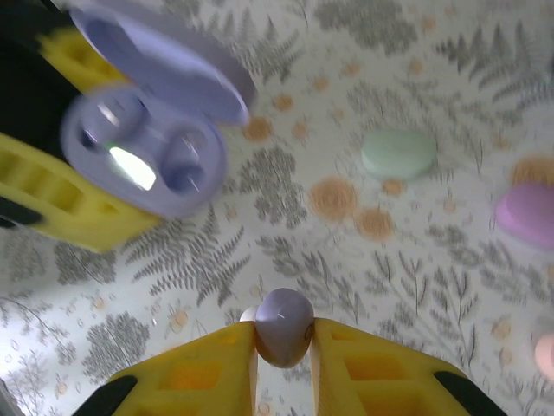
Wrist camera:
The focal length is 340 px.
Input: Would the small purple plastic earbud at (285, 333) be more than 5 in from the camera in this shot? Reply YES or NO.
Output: NO
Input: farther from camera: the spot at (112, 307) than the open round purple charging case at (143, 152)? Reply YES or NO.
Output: YES
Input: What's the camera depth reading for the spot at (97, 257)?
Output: Approximately 12.5 in.
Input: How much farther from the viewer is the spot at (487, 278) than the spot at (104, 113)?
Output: Estimated 5.8 in.
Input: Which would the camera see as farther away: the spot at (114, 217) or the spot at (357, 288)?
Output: The spot at (357, 288).
